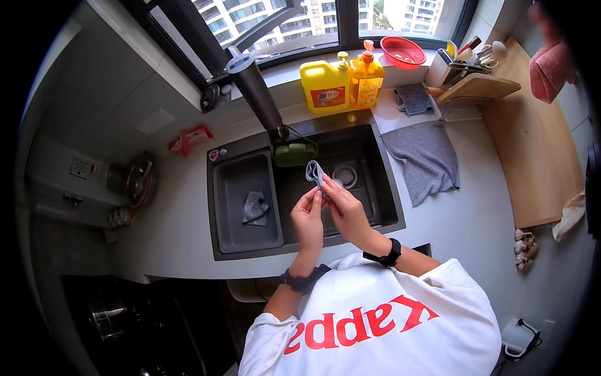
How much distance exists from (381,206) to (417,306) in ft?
1.850

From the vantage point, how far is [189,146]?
712 millimetres

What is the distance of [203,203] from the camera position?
811 mm

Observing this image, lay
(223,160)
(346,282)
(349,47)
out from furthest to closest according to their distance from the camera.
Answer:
1. (223,160)
2. (349,47)
3. (346,282)

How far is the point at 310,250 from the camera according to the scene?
0.331m

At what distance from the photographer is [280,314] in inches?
13.04

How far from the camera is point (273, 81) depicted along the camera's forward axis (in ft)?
2.057

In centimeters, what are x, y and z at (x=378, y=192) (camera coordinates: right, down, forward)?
(28.4, 0.8, 73.3)

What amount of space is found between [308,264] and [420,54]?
0.774m

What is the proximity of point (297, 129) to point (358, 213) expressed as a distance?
1.563 feet

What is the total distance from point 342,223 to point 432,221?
396 mm

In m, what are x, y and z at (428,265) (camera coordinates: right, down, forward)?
(0.248, 0.153, 0.314)

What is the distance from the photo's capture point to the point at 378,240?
0.345 metres

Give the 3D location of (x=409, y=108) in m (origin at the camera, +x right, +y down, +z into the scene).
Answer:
(0.388, -0.312, 0.609)

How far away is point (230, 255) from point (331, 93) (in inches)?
25.42

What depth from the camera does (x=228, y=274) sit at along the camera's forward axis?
0.895 m

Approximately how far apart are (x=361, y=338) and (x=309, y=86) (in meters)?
0.611

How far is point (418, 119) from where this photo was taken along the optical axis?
1.995 feet

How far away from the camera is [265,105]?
242 millimetres

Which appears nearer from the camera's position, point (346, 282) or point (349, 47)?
point (346, 282)

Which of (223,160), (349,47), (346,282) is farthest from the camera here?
(223,160)
